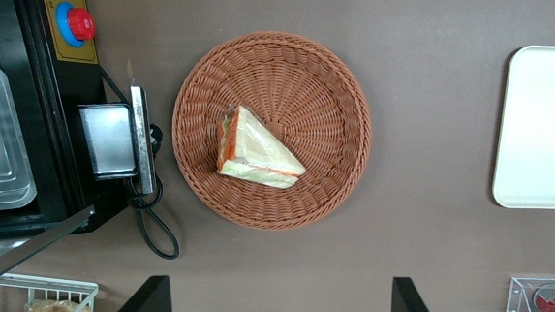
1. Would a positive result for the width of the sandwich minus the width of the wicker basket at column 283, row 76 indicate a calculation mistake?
yes
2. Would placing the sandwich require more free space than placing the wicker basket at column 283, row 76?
no
